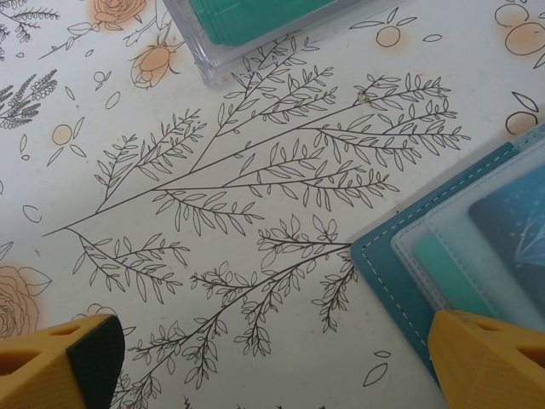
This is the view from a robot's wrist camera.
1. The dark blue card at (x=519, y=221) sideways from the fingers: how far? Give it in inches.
I'd say 2.6 inches right.
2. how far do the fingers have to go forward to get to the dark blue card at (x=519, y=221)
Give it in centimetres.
Around 1.1 centimetres forward.
